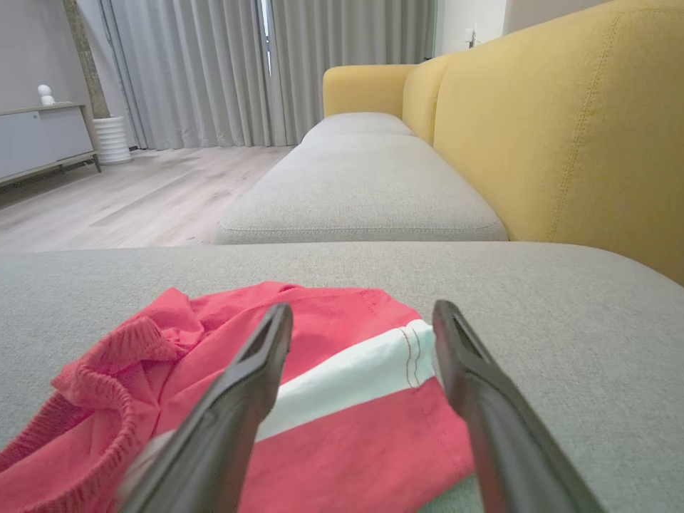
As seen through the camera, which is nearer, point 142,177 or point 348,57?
point 142,177

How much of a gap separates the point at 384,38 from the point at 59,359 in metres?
3.71

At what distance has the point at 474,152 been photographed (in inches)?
36.74

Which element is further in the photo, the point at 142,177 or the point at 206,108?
the point at 206,108

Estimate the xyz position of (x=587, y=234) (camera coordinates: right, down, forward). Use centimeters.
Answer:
(40.2, -3.7, 55.6)

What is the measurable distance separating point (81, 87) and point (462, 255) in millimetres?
3800

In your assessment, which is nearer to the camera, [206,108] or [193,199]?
[193,199]

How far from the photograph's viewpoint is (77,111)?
2.59m

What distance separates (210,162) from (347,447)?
3.15m

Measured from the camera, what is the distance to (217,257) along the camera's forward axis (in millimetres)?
420

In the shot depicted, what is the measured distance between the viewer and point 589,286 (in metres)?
0.34

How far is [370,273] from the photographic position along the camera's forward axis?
0.36m

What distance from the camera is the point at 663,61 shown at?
17.79 inches

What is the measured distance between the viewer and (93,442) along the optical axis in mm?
157

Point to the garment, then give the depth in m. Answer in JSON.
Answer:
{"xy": [329, 370], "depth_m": 0.180}

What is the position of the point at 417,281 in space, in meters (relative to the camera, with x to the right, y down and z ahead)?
(0.076, 0.025, 0.348)

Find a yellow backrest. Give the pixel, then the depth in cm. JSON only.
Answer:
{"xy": [578, 129], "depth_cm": 51.4}

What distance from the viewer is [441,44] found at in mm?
2913

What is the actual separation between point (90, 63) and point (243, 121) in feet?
4.14
